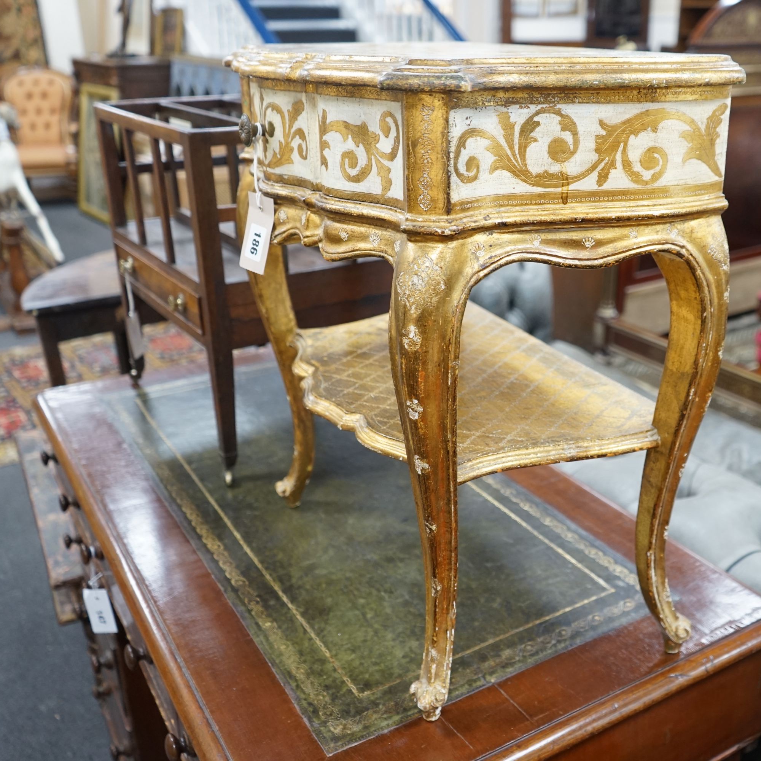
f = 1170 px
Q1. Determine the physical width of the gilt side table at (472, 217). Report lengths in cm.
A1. Roughly 44.8 centimetres.

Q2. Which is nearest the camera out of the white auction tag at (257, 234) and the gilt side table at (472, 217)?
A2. The gilt side table.

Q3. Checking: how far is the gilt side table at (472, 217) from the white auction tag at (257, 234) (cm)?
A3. Roughly 38.3 centimetres.

